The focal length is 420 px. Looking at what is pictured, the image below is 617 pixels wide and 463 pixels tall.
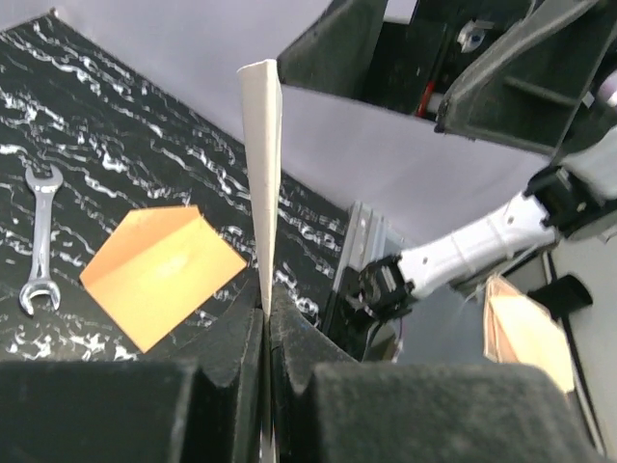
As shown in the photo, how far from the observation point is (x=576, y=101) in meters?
0.186

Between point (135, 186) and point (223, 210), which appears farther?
point (223, 210)

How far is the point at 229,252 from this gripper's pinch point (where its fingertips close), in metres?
0.523

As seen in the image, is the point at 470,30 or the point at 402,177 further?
the point at 402,177

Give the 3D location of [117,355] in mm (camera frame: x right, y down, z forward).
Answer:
(-228, 148, 477)

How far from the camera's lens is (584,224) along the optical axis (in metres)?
0.513

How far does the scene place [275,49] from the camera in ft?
2.431

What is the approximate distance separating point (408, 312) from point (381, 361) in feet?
0.389

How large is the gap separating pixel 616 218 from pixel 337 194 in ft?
1.622

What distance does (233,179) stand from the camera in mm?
760

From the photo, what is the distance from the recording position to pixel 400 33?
245mm

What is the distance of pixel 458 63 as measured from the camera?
0.785 ft

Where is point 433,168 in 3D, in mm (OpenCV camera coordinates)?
(241, -123, 834)

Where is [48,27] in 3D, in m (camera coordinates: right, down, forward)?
(-0.474, -0.373, 0.718)

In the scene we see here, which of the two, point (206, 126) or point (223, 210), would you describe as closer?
point (223, 210)

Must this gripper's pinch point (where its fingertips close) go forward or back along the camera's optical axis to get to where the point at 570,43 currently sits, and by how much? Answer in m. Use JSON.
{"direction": "forward", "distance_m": 0.037}

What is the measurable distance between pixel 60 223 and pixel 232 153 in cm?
35.9

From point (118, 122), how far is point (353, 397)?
757 millimetres

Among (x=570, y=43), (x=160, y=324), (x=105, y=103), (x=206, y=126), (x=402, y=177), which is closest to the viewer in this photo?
(x=570, y=43)

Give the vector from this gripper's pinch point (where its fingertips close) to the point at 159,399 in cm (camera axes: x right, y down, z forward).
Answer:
(0.4, -0.6, -11.6)

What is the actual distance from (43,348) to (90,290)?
8.7 cm

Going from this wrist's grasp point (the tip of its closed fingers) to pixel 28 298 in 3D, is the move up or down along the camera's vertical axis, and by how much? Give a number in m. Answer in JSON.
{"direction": "down", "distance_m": 0.058}

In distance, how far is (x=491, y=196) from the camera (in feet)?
2.775

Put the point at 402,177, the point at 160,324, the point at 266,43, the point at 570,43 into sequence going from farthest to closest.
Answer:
1. the point at 402,177
2. the point at 266,43
3. the point at 160,324
4. the point at 570,43

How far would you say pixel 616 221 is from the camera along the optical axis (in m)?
0.517

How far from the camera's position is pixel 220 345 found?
3.29 inches
